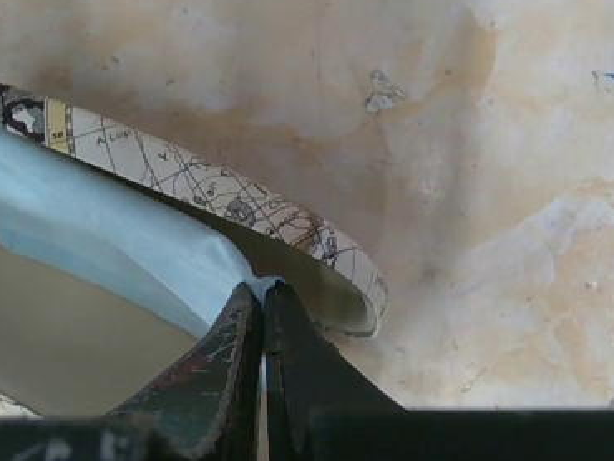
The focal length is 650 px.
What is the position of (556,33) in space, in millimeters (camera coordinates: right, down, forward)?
(63, -50, 163)

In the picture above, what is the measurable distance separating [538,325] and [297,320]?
0.087m

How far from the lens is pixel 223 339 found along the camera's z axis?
4.20 inches

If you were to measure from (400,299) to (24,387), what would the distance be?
0.109m

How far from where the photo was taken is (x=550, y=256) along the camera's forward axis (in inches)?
6.79

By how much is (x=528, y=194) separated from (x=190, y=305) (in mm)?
93

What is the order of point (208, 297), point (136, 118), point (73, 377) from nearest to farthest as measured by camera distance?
point (208, 297) → point (73, 377) → point (136, 118)

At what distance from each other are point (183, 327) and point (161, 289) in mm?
15

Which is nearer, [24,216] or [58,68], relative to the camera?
[24,216]

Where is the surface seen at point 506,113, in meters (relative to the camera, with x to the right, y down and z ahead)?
(0.052, -0.031, 0.171)

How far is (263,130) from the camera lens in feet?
0.639

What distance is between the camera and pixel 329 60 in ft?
0.605

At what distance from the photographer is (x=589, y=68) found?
0.162 meters

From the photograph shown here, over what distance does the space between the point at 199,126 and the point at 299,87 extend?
1.39 inches

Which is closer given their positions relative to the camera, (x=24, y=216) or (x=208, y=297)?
(x=208, y=297)

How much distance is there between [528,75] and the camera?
167 mm

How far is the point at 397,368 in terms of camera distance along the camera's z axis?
0.630 feet

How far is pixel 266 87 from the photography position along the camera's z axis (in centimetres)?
19.2

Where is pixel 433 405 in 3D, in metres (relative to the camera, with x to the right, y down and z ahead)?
(0.036, 0.050, 0.190)

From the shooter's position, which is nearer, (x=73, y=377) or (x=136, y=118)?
(x=73, y=377)

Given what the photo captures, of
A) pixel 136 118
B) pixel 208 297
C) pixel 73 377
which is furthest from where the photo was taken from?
pixel 136 118

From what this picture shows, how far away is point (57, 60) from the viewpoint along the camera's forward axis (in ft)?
0.711
